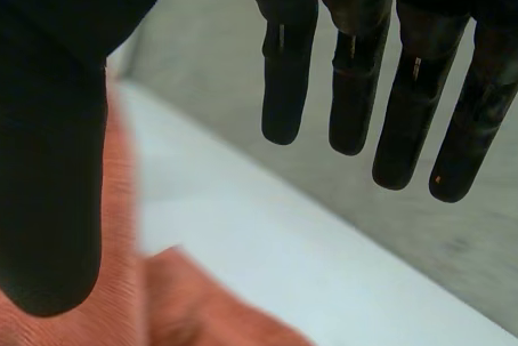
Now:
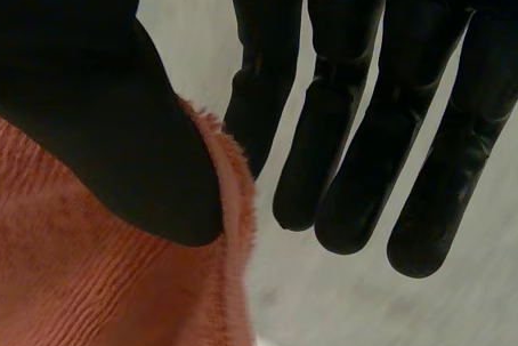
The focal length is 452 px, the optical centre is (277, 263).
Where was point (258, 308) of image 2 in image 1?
[441, 257]
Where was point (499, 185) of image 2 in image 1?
out of view
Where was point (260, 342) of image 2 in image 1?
[440, 290]
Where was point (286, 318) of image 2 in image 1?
[471, 269]
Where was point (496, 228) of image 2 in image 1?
out of view
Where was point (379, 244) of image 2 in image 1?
out of view
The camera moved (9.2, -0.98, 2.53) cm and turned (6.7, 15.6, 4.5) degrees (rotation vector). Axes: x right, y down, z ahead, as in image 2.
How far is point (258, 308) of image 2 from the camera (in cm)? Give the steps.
Same point in image 1: (441, 257)
Lens distortion: small
Without the rotation = (441, 257) rotated by (-6.7, -15.6, -4.5) degrees = (313, 302)
Disparity in x = 313 - 258 = 55 px
Pixels from centre = 313 - 277 = 36 px
Depth = (focal length * move right - pixels from centre * move ahead) / disparity = (452 * 9.2 - 36 * 2.53) / 55 = (4158.4 - 91.08) / 55 = 4067.32 / 55 = 74.0 cm
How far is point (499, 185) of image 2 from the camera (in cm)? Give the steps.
Same point in image 1: out of view, so can't triangulate
Estimated depth ~ 61.7 cm
